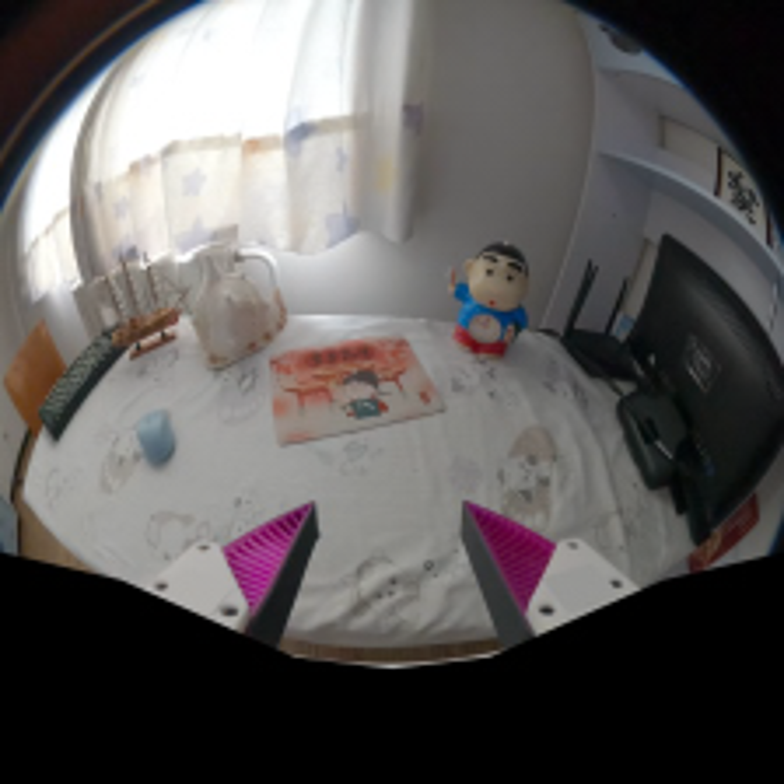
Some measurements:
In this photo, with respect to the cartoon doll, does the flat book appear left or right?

left

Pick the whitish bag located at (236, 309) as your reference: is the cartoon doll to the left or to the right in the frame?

right

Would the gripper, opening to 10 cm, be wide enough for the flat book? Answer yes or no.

no

